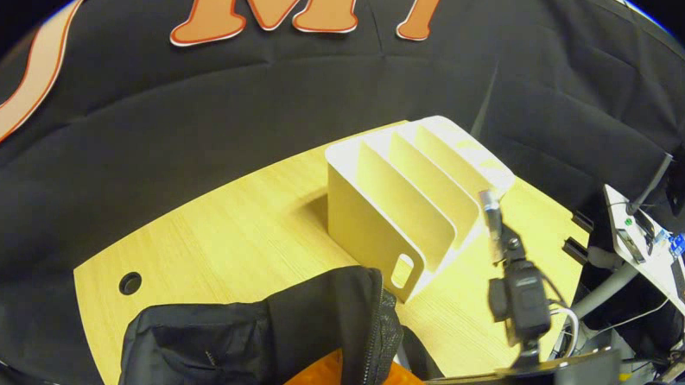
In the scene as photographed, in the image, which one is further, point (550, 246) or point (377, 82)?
point (377, 82)

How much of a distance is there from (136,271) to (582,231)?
109.9 centimetres

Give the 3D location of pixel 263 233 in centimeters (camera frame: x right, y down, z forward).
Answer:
(-15.4, 8.7, 51.7)

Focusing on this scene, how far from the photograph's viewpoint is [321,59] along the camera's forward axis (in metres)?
0.55

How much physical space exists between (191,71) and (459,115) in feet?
3.38

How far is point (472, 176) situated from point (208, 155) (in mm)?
543

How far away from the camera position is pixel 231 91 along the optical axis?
469mm

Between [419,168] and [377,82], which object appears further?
[377,82]

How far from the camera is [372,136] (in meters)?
0.48

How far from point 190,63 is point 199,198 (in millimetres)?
356

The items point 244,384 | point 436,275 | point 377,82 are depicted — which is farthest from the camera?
point 377,82

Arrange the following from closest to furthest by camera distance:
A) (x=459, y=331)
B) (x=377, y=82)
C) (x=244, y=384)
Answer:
(x=244, y=384), (x=459, y=331), (x=377, y=82)

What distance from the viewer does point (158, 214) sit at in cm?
52.8

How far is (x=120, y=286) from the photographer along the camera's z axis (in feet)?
1.24

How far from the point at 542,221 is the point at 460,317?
399 millimetres

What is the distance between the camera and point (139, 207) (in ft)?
1.56

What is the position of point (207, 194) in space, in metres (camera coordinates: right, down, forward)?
(-0.317, -0.007, 0.602)

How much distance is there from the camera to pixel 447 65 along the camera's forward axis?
0.81 metres

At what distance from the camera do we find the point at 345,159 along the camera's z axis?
1.522 feet

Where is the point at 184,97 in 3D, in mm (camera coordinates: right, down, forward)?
(-274, -206, 408)

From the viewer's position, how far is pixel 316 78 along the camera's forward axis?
0.58 m

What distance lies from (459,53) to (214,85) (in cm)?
79.7
